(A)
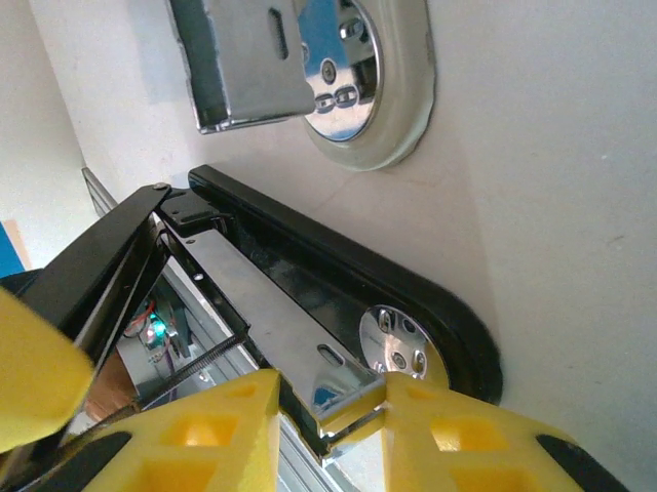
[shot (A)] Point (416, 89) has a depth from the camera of 3 inches.
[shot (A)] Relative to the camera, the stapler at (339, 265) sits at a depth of 4 inches.
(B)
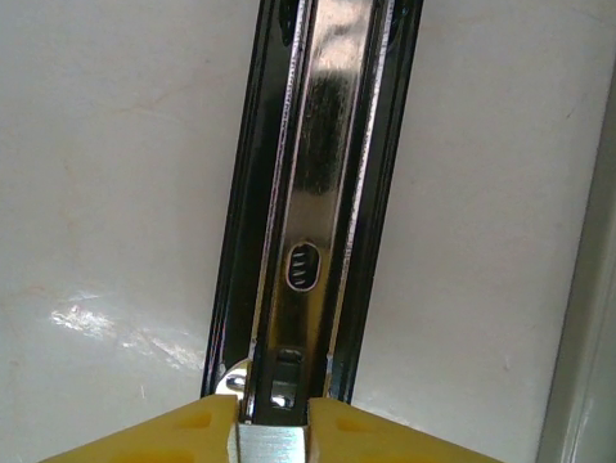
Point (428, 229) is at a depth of 5 inches.
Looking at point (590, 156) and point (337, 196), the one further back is point (590, 156).
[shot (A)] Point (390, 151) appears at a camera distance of 3 inches.
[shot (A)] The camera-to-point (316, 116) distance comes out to 4 inches.
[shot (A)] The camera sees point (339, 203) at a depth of 4 inches.
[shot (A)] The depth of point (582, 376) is 3 inches.
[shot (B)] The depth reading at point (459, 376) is 5 inches.
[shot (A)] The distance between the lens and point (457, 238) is 3 inches.
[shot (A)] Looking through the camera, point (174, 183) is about 9 inches away.
